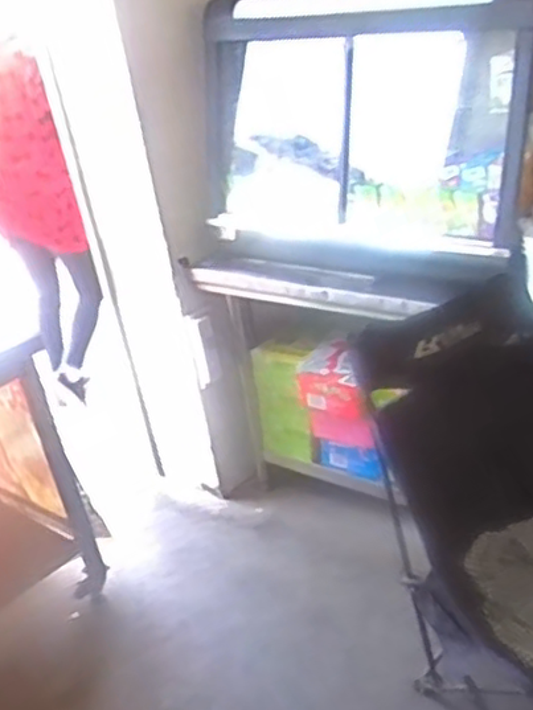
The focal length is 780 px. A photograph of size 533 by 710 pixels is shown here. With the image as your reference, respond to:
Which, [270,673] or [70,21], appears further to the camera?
[70,21]

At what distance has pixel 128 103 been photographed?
2.154 metres

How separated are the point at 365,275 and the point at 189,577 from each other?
3.312ft

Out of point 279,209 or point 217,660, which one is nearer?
point 217,660

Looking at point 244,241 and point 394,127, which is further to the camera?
point 244,241

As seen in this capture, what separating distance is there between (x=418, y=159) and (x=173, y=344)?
98.8 centimetres

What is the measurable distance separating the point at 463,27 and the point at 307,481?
1.389m

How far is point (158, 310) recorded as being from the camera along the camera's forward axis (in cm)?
246.2

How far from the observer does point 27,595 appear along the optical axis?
2.162 meters

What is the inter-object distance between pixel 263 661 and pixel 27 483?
2.857ft

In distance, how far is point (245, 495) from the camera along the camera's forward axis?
103.61 inches

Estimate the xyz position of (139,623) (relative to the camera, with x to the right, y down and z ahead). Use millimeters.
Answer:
(-351, 743, 2132)

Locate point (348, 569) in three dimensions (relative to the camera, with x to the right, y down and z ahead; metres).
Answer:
(0.232, 0.611, 2.162)

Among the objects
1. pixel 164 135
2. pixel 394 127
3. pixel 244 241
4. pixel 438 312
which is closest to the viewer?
pixel 438 312

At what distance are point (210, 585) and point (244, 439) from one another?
0.514 meters

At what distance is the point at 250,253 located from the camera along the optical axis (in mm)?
2384

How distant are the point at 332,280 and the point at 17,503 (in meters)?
1.081

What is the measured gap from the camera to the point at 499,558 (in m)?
1.519

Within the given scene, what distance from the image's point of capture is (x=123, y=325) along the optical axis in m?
2.640

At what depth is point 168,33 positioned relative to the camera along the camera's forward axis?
6.877ft

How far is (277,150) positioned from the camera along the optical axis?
2338mm

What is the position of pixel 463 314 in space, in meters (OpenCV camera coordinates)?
(0.412, -0.084, 1.622)

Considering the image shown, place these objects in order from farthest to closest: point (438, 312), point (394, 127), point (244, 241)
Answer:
point (244, 241) > point (394, 127) > point (438, 312)
